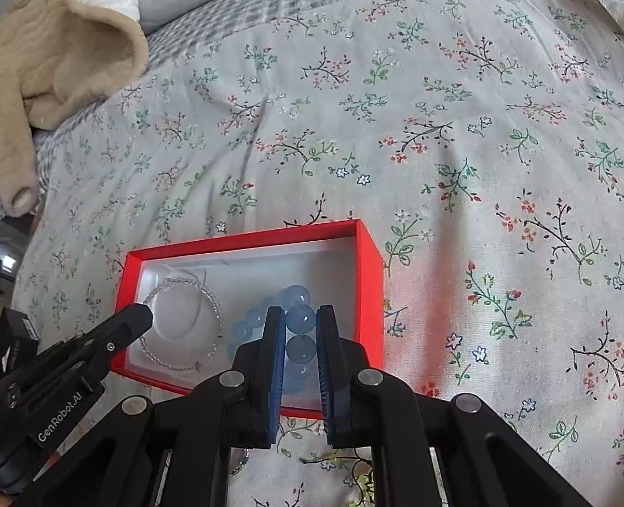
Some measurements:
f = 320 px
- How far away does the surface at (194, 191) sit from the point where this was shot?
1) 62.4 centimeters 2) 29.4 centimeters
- 2
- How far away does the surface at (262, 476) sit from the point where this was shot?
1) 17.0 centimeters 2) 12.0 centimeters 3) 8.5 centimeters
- 1
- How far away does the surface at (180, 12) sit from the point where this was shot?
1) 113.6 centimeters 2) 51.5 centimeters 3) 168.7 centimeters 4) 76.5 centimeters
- 2
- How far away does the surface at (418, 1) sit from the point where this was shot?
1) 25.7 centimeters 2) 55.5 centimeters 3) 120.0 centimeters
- 1
